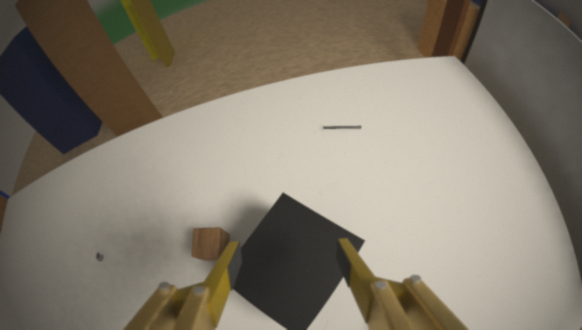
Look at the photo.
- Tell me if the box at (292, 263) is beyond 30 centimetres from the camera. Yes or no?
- No
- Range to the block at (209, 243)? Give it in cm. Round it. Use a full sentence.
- The estimated depth of the block at (209, 243) from the camera is 22 centimetres.
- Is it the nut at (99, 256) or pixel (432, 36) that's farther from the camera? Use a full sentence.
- Given the nut at (99, 256) and pixel (432, 36), the farther one from the lens is pixel (432, 36).
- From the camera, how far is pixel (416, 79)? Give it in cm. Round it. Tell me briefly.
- By my estimate, pixel (416, 79) is 35 centimetres from the camera.
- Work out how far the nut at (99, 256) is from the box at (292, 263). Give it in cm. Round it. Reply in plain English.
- Straight-line distance, the nut at (99, 256) to the box at (292, 263): 30 centimetres.
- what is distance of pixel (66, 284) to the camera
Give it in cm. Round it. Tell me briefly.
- The picture puts pixel (66, 284) at a depth of 22 centimetres.
